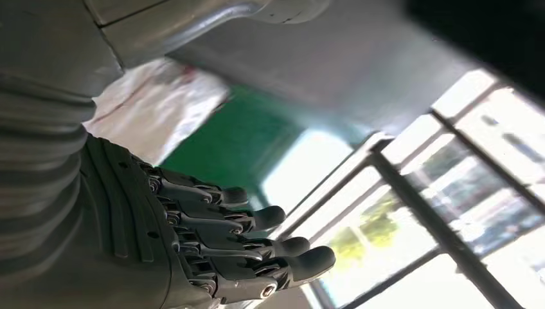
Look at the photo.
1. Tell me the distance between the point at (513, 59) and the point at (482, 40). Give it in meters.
~0.031 m
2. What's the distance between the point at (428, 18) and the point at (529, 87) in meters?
Somewhere around 0.113 m.
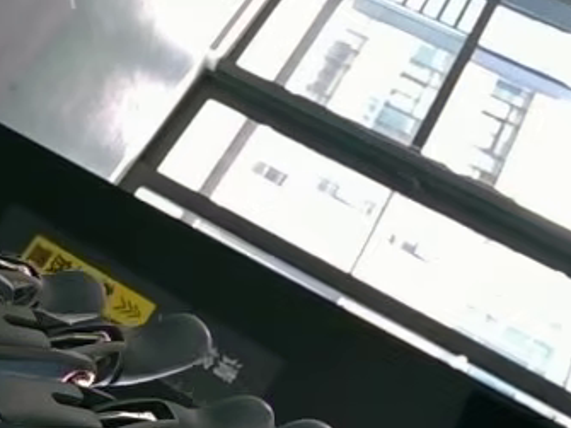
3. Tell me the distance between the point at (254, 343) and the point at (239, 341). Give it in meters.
~0.009 m
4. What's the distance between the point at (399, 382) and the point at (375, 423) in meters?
Somewhere around 0.029 m.
